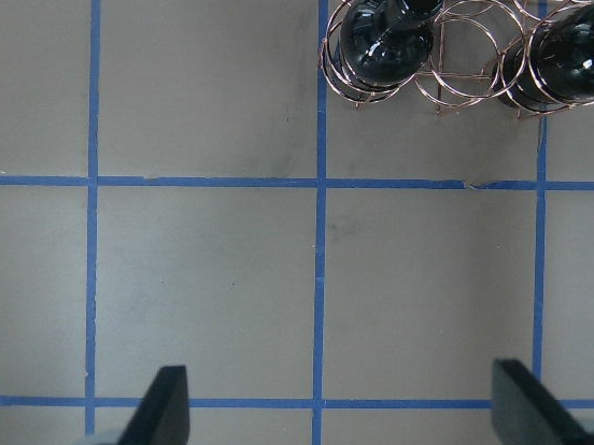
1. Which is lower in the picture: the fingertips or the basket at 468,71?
the fingertips
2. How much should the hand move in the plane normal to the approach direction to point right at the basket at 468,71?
168 mm to the right, then 149 mm up
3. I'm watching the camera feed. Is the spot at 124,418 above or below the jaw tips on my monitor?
below
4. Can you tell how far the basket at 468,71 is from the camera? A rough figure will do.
533 mm
